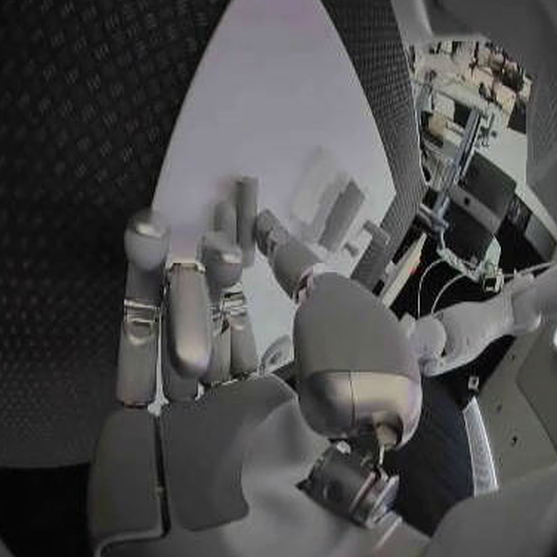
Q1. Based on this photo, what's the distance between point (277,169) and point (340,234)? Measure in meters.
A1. About 0.088 meters.

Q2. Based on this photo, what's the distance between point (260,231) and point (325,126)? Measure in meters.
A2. About 0.090 meters.

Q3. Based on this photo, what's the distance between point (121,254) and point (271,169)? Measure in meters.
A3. About 0.111 meters.

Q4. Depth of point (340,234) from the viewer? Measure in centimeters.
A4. Its depth is about 19.1 centimeters.

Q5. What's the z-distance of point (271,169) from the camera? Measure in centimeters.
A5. The depth is 13.3 centimeters.

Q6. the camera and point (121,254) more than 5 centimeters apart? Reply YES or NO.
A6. YES

